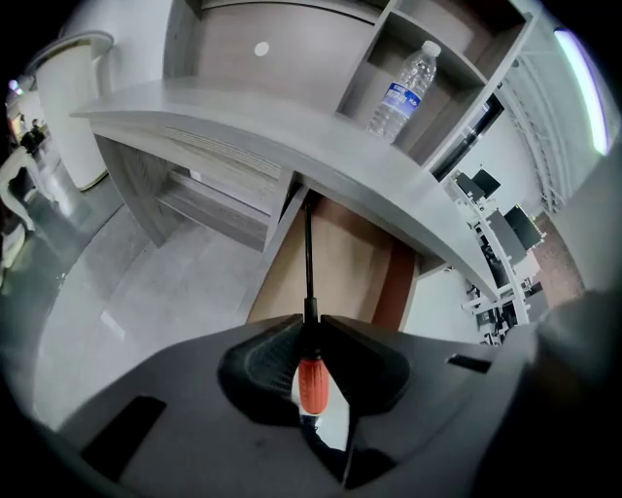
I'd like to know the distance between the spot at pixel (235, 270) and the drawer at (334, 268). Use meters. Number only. 0.609
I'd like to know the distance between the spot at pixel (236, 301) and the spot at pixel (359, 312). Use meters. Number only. 0.596
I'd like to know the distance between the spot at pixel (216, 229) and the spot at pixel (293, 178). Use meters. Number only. 0.578
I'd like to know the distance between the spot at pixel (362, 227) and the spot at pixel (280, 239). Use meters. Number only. 0.140
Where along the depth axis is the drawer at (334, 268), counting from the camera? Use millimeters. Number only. 203
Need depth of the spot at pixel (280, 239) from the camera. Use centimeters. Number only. 13.4
